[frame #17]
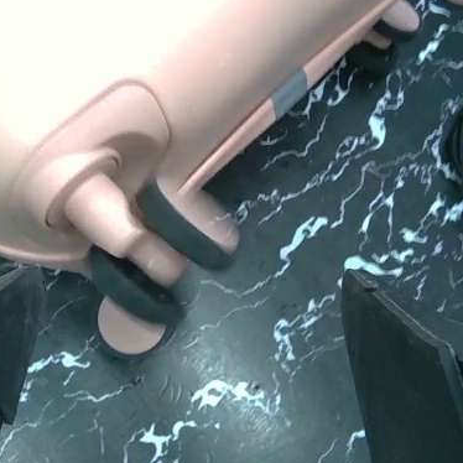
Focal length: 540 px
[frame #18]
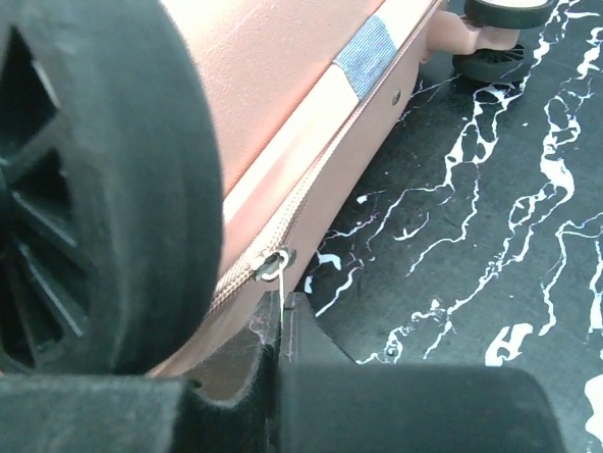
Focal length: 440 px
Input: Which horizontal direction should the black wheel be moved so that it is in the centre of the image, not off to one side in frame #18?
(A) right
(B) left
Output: B
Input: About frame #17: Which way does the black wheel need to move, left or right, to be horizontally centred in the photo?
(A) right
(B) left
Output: A
